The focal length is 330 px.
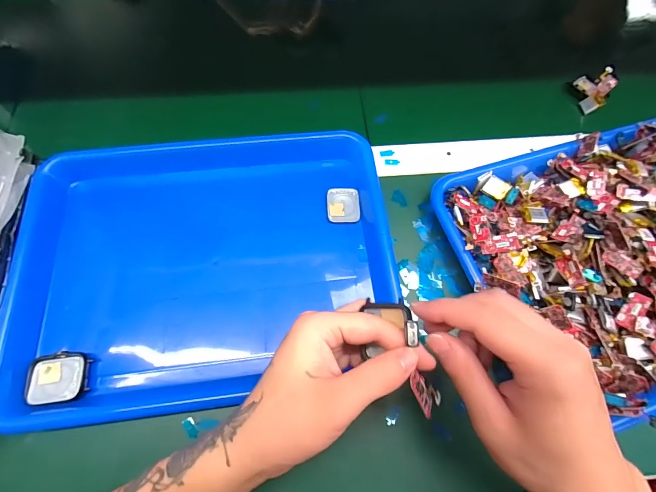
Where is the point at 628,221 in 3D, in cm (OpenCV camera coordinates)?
(26.8, -2.2, 29.7)

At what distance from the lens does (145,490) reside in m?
0.190

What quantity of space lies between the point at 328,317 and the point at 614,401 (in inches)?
9.07

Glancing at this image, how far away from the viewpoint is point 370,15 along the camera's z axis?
4.167 ft

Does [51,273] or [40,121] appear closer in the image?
[51,273]

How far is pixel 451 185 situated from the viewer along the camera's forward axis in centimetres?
33.4

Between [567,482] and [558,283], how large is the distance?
179mm

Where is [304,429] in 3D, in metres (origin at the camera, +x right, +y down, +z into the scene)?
(-0.013, 0.099, 0.181)

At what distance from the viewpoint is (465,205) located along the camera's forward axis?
0.327 metres

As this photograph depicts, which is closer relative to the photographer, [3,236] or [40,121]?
[3,236]

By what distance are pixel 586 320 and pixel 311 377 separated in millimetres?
243

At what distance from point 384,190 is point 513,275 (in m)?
0.149

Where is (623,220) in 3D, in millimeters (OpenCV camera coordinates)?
(266, -23, 300)

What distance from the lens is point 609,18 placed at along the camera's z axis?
948 millimetres

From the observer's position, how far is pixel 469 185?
1.105ft

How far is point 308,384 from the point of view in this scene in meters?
0.188

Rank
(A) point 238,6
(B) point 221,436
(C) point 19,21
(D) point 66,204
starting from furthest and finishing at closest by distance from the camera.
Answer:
(A) point 238,6 > (C) point 19,21 > (D) point 66,204 > (B) point 221,436

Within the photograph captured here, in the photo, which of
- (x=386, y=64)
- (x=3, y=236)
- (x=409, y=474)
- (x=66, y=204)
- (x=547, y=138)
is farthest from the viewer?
(x=386, y=64)

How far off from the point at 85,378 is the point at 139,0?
522mm

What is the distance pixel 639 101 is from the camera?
1055 millimetres

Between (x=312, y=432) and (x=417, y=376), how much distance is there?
0.073 meters

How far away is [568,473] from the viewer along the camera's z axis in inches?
6.58

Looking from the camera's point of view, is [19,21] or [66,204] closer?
[66,204]
